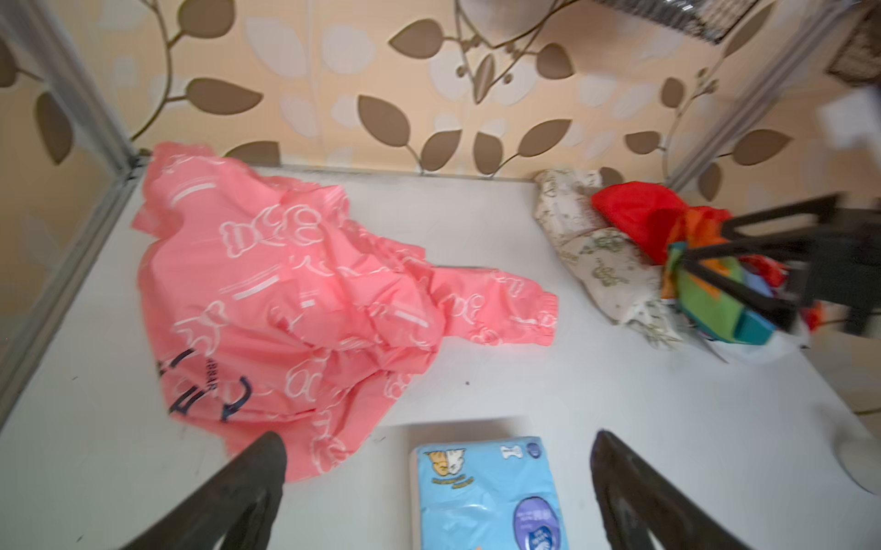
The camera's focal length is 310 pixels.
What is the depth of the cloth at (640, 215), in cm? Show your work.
True size ≈ 10.8 cm
Edges: (625, 233), (666, 188)
Apparent size = √((666 − 625)² + (233 − 188)²) = 61 px
Distance from the camera = focal length × true size ÷ apparent size = 310 × 10.8 ÷ 61 = 54.9 cm
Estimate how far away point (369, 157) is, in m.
0.60
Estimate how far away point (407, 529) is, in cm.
29.9
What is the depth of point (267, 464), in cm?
8.3
